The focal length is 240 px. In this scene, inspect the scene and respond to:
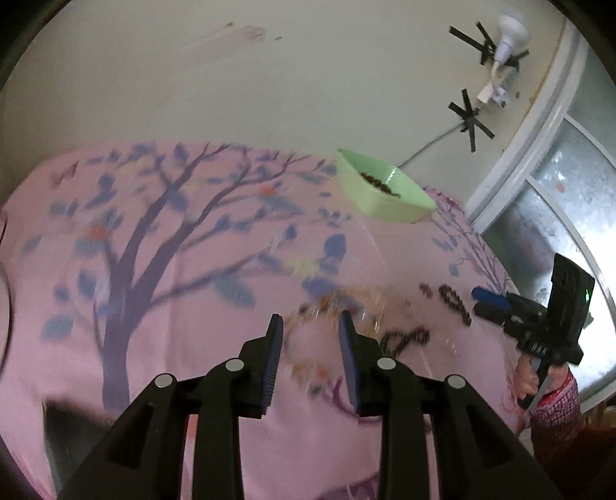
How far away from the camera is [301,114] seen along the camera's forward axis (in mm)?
356

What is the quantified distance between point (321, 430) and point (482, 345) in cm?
27.9

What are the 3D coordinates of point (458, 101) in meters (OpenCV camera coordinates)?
(0.339, -0.364, 0.361)

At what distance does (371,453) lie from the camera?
14.2cm

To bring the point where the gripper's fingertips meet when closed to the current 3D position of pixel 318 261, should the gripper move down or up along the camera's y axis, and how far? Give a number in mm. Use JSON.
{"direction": "up", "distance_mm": 35}

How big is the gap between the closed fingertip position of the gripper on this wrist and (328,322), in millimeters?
89

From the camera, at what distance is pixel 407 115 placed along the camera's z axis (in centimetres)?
38.7

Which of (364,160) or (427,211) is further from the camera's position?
(364,160)

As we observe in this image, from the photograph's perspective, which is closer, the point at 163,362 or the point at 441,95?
the point at 163,362

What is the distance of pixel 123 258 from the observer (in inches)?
6.92

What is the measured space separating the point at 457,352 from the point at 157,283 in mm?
342

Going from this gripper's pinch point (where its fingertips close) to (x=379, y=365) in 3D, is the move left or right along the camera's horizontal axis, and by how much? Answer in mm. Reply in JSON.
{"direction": "right", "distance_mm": 25}

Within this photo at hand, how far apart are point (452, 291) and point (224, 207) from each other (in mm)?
344

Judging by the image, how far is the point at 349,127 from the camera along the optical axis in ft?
1.299

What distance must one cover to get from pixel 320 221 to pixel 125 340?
26.5 centimetres

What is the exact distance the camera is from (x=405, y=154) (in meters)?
0.469

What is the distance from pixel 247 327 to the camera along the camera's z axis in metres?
0.185

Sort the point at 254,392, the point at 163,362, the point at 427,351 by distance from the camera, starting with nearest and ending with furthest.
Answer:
the point at 254,392, the point at 163,362, the point at 427,351

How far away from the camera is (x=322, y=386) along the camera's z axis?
0.567 ft

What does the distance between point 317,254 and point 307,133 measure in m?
0.259

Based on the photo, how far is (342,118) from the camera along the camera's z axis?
378 millimetres

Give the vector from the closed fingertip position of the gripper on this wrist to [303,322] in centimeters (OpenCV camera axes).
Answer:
(-0.4, 1.9, 7.6)

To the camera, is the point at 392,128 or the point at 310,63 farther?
the point at 392,128

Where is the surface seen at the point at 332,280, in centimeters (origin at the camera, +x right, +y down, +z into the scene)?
(2.6, 1.9, 25.1)

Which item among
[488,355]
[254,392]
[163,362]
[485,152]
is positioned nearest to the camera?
[254,392]

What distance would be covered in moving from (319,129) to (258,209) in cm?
22.3

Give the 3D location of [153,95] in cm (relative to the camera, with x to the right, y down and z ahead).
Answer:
(-24.5, -26.4, 24.2)
